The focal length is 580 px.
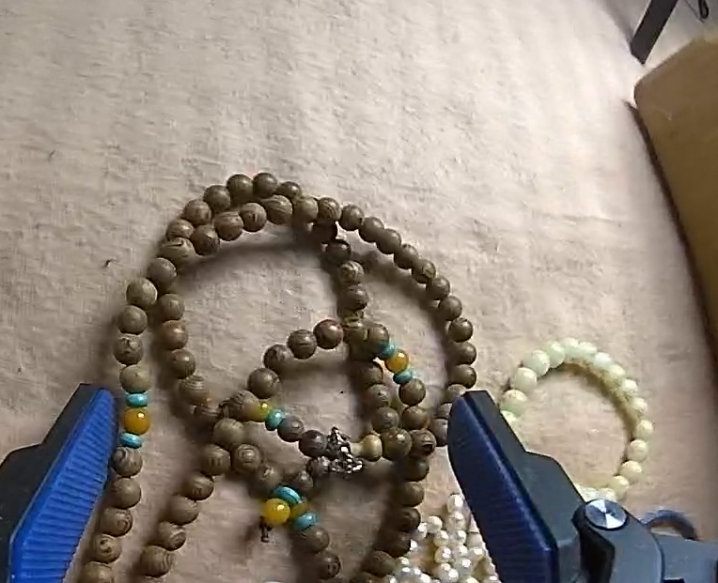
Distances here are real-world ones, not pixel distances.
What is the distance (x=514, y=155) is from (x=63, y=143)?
14.2 centimetres

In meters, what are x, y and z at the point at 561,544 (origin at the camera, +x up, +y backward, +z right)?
(-0.036, -0.074, 0.030)

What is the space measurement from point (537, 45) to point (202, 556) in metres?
0.22

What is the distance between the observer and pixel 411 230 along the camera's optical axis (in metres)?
0.16

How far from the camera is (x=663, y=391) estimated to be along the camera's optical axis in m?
0.19

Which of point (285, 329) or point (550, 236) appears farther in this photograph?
point (550, 236)

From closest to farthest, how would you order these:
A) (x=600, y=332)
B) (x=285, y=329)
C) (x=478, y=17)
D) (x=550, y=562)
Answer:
(x=550, y=562) < (x=285, y=329) < (x=600, y=332) < (x=478, y=17)

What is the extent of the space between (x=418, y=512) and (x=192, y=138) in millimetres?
110

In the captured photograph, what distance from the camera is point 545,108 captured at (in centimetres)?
20.6

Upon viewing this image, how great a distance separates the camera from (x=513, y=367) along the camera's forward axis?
0.531 feet

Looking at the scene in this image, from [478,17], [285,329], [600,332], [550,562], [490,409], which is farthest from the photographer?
[478,17]

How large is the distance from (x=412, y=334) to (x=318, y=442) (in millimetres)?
40

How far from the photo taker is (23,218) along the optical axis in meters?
0.12

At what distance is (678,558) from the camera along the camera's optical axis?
2.85 inches

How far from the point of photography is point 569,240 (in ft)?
0.62

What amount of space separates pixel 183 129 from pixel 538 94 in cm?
13.9

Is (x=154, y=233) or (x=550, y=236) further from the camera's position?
(x=550, y=236)

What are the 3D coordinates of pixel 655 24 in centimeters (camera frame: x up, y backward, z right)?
(13.7, -25.8, 16.5)

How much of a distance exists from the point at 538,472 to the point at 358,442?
0.05m

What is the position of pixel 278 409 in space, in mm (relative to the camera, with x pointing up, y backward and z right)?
(-27, -127, -17)

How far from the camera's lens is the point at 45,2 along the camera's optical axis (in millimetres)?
133

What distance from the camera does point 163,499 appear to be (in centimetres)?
11.2
